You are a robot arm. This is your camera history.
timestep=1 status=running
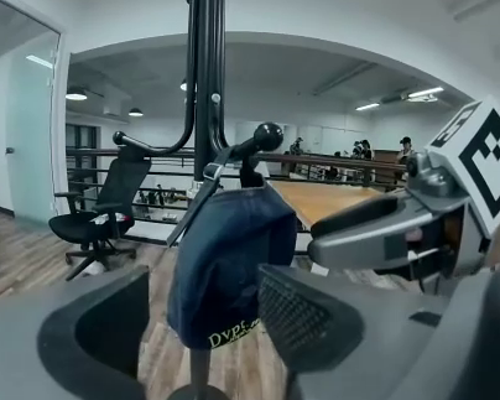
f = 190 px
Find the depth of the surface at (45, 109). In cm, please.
103.6
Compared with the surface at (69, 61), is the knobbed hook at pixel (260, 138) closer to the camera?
Yes
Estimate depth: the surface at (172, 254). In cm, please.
168.5
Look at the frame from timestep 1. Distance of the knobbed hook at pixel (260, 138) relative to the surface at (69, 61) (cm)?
281.1
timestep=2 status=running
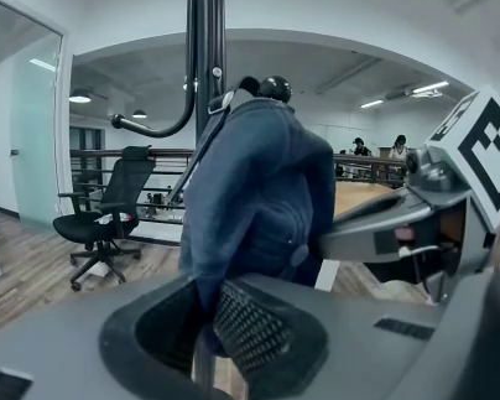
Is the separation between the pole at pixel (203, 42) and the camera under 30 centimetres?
Yes
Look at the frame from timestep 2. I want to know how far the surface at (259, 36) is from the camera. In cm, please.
137.7
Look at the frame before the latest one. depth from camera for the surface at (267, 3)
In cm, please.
120.5
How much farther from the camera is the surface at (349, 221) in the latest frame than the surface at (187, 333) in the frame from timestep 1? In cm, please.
3.9
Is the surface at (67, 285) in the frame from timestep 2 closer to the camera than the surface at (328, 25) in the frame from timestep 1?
Yes
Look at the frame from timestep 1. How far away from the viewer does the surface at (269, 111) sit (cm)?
427.0
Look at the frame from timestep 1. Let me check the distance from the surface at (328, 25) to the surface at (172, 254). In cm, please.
269.1
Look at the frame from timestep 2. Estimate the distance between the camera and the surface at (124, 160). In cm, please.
143.1
